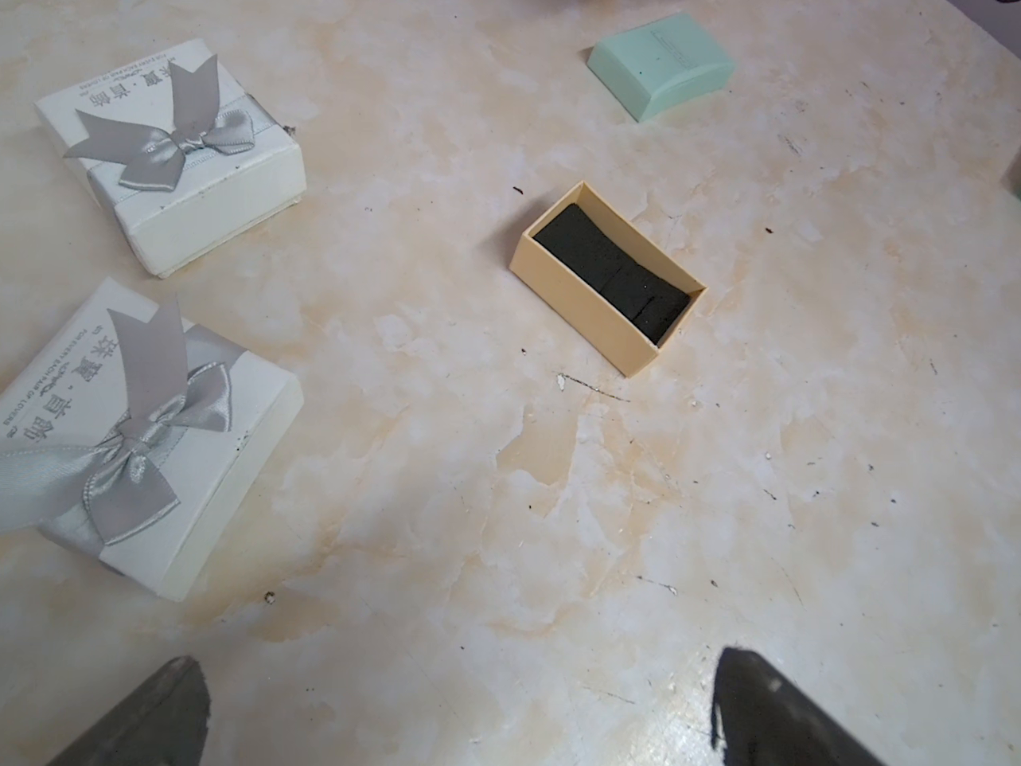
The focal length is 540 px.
- Please work out how wide the mint-green block is.
- Looks like 0.050 m.
- How far back from the lens is the mint-green block?
- I'd say 0.321 m.
